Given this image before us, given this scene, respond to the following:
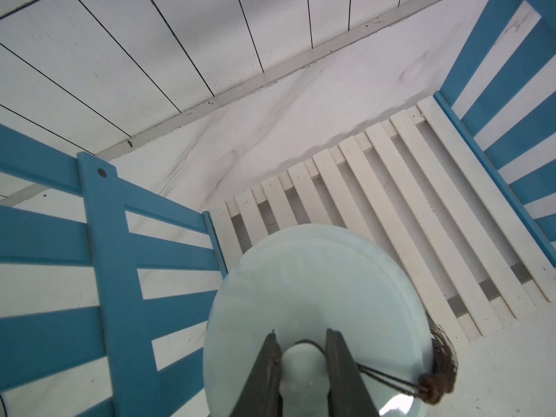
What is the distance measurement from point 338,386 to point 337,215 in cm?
18.2

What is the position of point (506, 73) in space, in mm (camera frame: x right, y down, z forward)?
(164, -91, 153)

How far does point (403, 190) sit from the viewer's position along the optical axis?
22.4 cm

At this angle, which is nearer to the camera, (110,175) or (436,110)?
(110,175)

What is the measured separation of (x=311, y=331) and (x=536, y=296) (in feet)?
0.769

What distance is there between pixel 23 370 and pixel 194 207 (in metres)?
0.190

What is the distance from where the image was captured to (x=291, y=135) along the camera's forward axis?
0.871 ft

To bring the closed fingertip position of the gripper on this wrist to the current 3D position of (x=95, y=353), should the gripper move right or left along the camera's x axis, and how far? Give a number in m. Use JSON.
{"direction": "left", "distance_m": 0.087}

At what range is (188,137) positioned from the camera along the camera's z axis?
11.62 inches

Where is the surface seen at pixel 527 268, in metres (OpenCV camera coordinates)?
(0.223, 0.050, 0.188)

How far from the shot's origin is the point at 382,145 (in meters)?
0.239

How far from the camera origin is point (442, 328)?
0.190 metres

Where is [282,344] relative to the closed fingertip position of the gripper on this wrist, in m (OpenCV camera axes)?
(-0.007, -0.001, -0.003)

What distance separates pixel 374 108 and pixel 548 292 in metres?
0.225

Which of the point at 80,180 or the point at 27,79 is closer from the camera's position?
the point at 80,180

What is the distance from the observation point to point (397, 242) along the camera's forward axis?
21.5 centimetres

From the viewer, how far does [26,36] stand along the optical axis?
0.661 ft

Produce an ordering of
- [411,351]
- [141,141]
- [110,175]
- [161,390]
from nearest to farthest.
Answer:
[411,351]
[161,390]
[110,175]
[141,141]

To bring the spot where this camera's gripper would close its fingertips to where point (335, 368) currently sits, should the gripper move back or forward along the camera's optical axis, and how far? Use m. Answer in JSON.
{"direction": "back", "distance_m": 0.023}

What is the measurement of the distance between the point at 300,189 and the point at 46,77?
0.810ft

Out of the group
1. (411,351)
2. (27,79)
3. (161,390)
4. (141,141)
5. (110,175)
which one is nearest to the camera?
(411,351)

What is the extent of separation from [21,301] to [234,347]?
1.086 ft

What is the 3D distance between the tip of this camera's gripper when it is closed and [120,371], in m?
0.081

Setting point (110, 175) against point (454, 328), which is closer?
point (110, 175)

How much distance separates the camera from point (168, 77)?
271mm

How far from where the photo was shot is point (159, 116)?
1.006 ft

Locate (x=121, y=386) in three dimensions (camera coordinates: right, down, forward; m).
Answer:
(-0.067, 0.072, 0.108)
